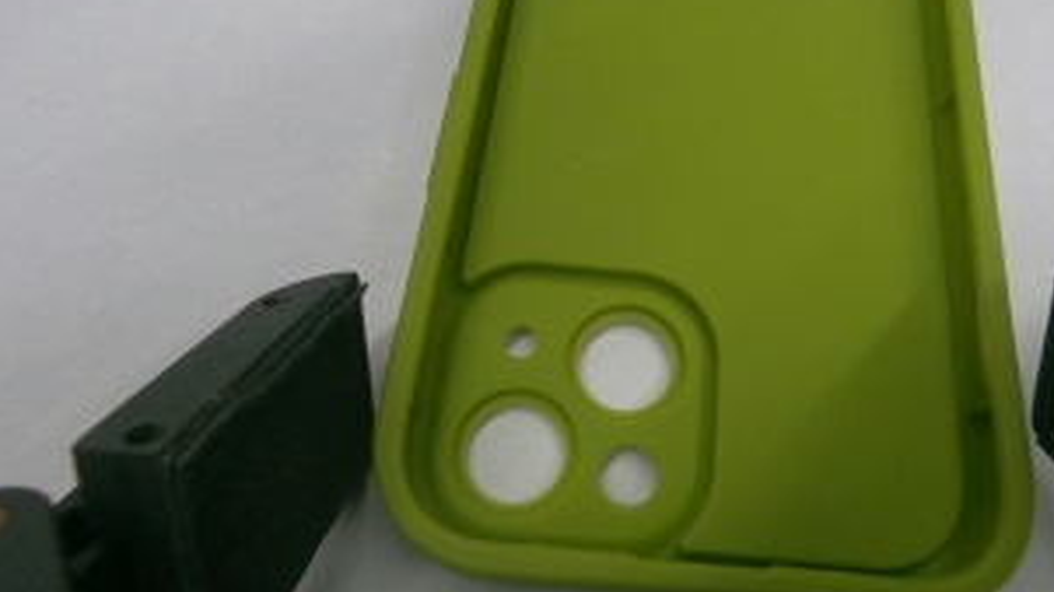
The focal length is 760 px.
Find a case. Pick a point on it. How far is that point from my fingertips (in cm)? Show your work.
Where the fingertips would meet: pixel (693, 302), depth ≈ 11.2 cm
Case: pixel (723, 190), depth ≈ 11.4 cm
Ahead = object depth − fingertip depth = 11.4 − 11.2 = 0.2 cm
Right of the fingertips ≈ 0.5 cm
Down from the fingertips ≈ -1.7 cm
Distance = √(ahead² + right² + down²) = √(0.2² + 0.5² + (-1.7)²) = 1.8 cm
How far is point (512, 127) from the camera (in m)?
0.116
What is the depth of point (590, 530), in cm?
9.4
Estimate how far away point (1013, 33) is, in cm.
13.0
